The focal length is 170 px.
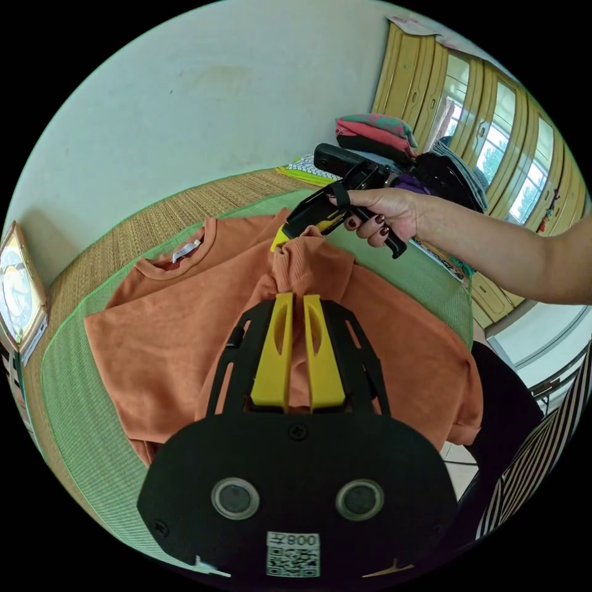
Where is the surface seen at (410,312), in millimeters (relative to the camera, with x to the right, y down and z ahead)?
(239, 22, 328)

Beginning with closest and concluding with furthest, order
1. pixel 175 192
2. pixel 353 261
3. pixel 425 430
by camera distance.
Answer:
pixel 425 430 → pixel 353 261 → pixel 175 192

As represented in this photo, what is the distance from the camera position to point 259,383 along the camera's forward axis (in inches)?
2.66

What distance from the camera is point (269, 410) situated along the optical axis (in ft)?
0.202

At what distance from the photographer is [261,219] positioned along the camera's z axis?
449 millimetres

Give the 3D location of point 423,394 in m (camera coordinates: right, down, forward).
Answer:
(0.226, 0.168, 0.240)

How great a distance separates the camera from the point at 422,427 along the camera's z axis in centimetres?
20.9

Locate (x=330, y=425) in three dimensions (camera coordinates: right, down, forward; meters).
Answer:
(0.010, 0.041, 0.048)

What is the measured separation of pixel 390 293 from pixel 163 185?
85.9 cm

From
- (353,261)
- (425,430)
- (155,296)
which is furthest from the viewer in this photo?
(353,261)

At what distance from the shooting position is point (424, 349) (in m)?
0.286

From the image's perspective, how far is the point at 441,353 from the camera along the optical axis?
0.911 feet

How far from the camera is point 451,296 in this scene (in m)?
0.400

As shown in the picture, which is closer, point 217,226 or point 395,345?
point 395,345

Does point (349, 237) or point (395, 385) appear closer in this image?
point (395, 385)

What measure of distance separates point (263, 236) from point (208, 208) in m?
0.266

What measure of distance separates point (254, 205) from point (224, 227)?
16.6 centimetres

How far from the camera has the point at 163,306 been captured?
0.865 ft

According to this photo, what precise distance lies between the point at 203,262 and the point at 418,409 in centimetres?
52.1

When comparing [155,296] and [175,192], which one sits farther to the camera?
[175,192]

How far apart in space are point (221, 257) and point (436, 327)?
1.652ft

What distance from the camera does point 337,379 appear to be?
70 millimetres

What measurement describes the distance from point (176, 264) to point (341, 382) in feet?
1.377
